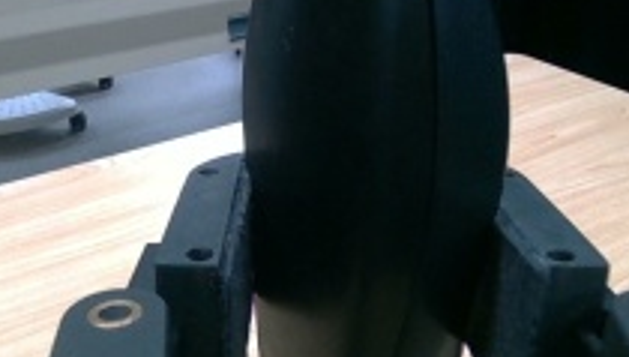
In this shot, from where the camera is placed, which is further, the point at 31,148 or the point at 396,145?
the point at 31,148

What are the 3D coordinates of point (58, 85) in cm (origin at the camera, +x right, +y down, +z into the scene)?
(-60.1, -21.8, 149.2)

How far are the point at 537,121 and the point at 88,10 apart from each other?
45.47 inches

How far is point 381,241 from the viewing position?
0.079 metres

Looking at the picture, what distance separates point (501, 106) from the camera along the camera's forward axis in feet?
0.268

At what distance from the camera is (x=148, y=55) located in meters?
1.589

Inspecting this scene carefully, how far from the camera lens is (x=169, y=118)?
2008 mm

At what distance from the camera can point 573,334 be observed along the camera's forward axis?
77 mm

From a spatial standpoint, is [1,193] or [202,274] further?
[1,193]

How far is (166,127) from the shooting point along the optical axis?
1.955 m

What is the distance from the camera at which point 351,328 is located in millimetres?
84

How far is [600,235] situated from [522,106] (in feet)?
0.708

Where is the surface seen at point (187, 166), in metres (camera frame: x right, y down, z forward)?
(-0.108, -0.010, 0.547)

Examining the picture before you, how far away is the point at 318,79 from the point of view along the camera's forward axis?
8.3cm

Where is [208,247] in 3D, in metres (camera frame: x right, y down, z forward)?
(-0.013, 0.008, 0.079)

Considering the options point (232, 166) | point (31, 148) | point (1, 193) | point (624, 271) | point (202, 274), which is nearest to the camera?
point (202, 274)

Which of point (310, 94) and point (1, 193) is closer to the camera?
point (310, 94)

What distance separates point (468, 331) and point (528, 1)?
1535 mm

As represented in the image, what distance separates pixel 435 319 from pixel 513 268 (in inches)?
0.47

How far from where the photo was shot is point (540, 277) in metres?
0.075

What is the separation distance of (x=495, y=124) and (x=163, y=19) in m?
1.585

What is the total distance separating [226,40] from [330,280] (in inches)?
65.14

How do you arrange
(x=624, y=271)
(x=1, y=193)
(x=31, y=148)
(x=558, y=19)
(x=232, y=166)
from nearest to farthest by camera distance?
(x=232, y=166) → (x=624, y=271) → (x=1, y=193) → (x=558, y=19) → (x=31, y=148)
